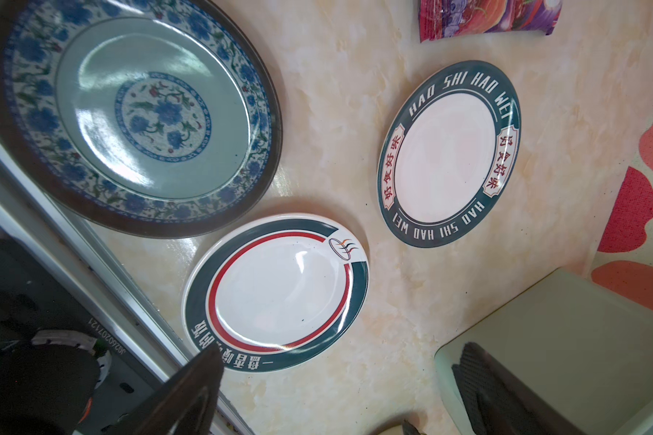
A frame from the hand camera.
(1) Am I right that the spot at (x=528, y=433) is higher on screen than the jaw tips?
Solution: no
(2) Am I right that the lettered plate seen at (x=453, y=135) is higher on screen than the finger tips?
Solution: yes
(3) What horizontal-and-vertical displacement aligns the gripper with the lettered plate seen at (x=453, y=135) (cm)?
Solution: right by 12.0 and up by 4.2
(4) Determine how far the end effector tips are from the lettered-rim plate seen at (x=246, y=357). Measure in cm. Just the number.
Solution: 21.5
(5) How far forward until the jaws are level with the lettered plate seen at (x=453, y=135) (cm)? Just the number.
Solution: 20.0
